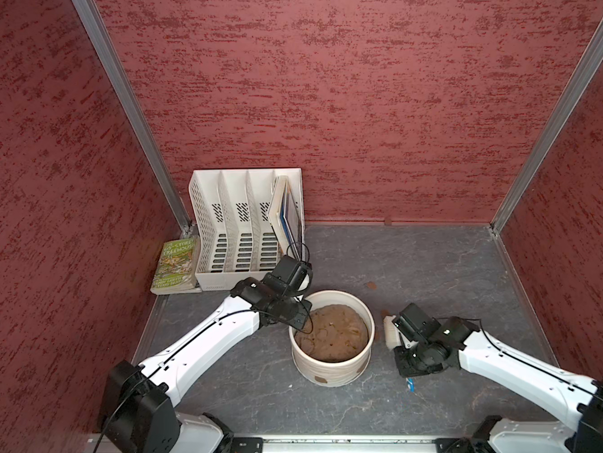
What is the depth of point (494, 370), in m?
0.52
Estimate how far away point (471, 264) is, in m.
1.12
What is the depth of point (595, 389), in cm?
44.0
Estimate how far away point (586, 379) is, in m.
0.46
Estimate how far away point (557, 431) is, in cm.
51.6
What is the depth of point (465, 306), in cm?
101.8
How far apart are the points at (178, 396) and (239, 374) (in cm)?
45.8
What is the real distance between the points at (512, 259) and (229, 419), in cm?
107.1
